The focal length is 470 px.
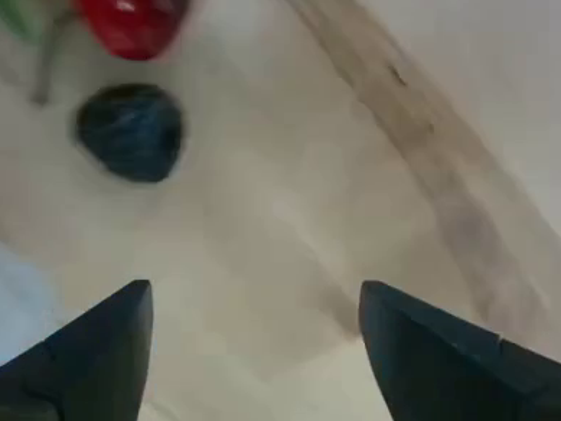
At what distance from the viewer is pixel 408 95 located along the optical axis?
0.121 m

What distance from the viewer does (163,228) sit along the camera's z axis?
139 millimetres

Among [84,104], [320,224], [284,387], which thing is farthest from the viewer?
[284,387]

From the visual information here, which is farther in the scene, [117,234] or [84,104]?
[117,234]

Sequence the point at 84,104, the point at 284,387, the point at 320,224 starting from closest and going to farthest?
the point at 84,104 → the point at 320,224 → the point at 284,387

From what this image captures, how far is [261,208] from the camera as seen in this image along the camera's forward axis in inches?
5.36

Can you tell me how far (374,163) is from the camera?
12.9 cm

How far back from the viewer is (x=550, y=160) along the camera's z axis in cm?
13.0

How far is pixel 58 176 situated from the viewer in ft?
0.425

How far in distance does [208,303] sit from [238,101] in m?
0.068

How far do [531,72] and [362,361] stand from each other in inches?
3.97

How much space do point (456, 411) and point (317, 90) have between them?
0.078 metres

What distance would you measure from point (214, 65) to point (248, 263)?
0.197 feet

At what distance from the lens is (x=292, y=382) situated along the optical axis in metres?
0.169

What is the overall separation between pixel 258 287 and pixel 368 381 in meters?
0.056

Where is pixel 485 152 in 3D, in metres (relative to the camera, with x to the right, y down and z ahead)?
(0.052, -0.015, 0.128)

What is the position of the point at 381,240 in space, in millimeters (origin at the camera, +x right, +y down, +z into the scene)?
(29, 9, 141)

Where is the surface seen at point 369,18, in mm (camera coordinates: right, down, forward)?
(20, -45, 113)

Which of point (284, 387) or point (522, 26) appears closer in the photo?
point (522, 26)

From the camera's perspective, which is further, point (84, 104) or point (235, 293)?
point (235, 293)

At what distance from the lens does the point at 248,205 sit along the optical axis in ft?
0.445

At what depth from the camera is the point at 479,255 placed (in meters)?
0.144
